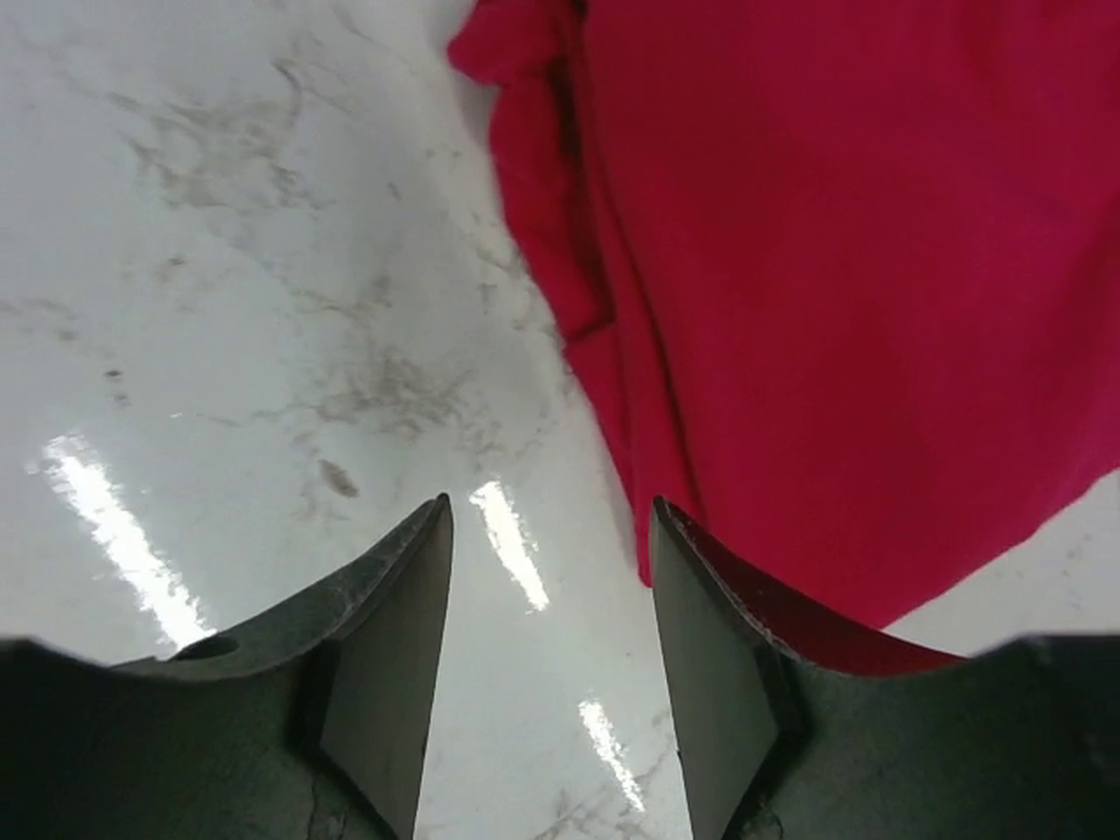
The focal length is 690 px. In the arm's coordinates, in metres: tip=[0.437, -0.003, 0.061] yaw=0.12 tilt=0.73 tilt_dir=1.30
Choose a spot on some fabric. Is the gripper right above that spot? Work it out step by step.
Fabric: pixel (814, 228)
Spot straight below the gripper: (495, 464)
Offset right in the picture ≈ 0.075 m
Offset up in the picture ≈ 0.063 m
Picture right, in the arm's axes = (cos(yaw), sin(yaw)) = (cos(0.12), sin(0.12)) = (0.993, 0.120)
Picture up, in the arm's axes = (-sin(yaw), cos(yaw)) = (-0.120, 0.993)
Move = offset right * picture right + offset up * picture up = 0.075 * (0.993, 0.120) + 0.063 * (-0.120, 0.993) = (0.067, 0.072) m
New position = tip + move = (0.437, -0.003) + (0.067, 0.072) = (0.504, 0.069) m
Distance to move = sqrt(0.067^2 + 0.072^2) = 0.098 m
Lined up (within 0.02 m)? 0.098 >= 0.02, so no
